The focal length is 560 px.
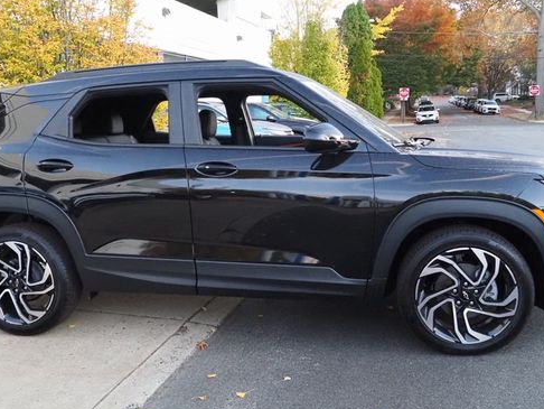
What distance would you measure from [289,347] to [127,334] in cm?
120

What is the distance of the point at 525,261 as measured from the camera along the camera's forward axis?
11.5ft

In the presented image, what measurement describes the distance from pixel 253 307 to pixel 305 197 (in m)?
1.42

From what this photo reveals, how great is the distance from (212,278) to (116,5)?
19.6 ft

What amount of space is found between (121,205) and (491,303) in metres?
2.45

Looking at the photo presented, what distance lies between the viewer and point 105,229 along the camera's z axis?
12.5ft

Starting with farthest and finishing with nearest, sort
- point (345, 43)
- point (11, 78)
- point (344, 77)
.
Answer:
point (345, 43)
point (344, 77)
point (11, 78)

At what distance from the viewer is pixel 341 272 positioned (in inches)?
142

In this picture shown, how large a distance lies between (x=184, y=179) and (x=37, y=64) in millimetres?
5116

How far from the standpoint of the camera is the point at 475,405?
3.07 m

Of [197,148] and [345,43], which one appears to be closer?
[197,148]

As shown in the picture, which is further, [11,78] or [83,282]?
[11,78]

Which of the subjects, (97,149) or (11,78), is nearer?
(97,149)

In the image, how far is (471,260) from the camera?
351 centimetres

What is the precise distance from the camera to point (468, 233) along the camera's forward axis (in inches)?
136

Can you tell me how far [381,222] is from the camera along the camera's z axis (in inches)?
137

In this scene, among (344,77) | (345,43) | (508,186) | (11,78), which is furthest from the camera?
(345,43)

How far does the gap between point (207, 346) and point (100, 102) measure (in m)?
1.95

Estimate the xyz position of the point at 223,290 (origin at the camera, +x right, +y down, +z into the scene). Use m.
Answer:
(-0.32, 0.57, 3.76)

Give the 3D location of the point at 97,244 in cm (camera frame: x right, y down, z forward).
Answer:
(-119, 28, 386)

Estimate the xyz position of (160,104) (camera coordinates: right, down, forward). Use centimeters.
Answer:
(-96, -86, 485)

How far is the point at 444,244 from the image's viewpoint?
3464mm

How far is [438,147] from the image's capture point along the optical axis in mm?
3959
